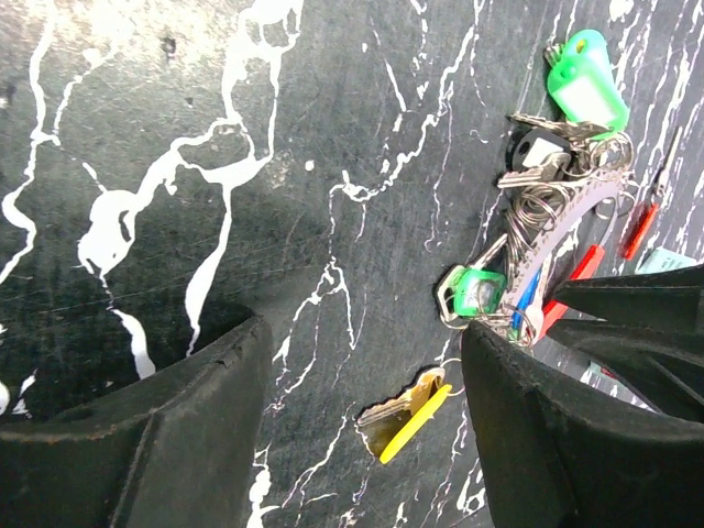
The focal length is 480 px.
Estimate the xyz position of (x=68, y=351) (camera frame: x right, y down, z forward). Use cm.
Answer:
(-6.8, 2.1, 11.6)

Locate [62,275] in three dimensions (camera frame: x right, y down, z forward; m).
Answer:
(-0.066, 0.003, 0.110)

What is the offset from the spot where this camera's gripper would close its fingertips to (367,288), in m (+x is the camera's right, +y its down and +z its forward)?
(0.002, -0.010, 0.029)

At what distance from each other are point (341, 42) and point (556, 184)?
0.13 meters

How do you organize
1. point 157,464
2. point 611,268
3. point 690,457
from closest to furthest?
point 690,457, point 157,464, point 611,268

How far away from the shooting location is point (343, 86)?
143mm

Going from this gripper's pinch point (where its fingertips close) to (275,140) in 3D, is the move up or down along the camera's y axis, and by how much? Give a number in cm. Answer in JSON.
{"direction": "up", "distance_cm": 5.4}

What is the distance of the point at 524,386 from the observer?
8.7 cm

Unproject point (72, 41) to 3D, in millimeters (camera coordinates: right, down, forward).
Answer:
(-56, -45, 98)

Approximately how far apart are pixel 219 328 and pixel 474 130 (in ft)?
0.41

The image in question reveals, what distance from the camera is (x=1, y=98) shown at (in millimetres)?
94

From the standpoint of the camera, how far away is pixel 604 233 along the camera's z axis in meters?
0.31

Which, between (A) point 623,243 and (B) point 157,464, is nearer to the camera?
(B) point 157,464

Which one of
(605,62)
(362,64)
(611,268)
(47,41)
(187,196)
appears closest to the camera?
(47,41)

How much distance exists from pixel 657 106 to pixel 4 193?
13.87 inches

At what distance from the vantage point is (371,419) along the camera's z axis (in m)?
0.20

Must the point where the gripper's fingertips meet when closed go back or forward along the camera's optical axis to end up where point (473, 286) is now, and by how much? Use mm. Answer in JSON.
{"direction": "forward", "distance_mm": 68}

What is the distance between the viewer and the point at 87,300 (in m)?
0.12

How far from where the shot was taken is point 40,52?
0.312ft

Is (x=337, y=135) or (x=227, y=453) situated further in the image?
(x=337, y=135)

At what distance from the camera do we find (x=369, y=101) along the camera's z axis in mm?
151

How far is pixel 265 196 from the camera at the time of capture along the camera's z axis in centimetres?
13.8

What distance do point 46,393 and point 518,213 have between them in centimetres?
19.2

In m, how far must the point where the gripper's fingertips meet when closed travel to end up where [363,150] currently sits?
0.06

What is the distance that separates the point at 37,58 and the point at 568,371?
1.193ft

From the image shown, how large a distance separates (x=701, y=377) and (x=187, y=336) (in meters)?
0.18
